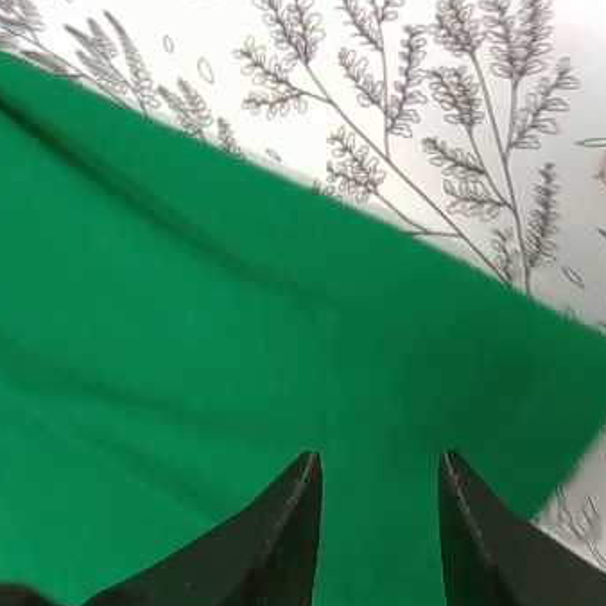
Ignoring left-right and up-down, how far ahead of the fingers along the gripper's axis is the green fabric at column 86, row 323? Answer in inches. Approx. 2.6 in.
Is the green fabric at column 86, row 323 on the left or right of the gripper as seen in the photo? Hmm, left.
